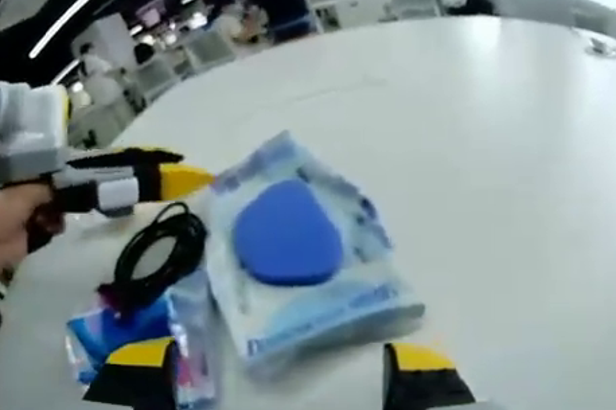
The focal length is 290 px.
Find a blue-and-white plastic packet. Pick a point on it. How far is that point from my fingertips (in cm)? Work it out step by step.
Where the fingertips would meet: at (299, 335), depth ≈ 12.8 cm
Blue-and-white plastic packet: at (315, 324), depth ≈ 14.0 cm
Forward = object depth − fingertip depth = 14.0 − 12.8 = 1.2 cm
Right of the fingertips ≈ 0.9 cm
Down from the fingertips ≈ -0.1 cm
Straight-line distance = √(forward² + right² + down²) = √(1.2² + 0.9² + (-0.1)²) = 1.5 cm
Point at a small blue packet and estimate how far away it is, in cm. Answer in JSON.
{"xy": [127, 335], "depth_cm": 18.2}
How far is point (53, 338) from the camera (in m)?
0.236
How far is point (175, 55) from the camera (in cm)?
256.7
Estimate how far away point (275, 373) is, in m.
0.151
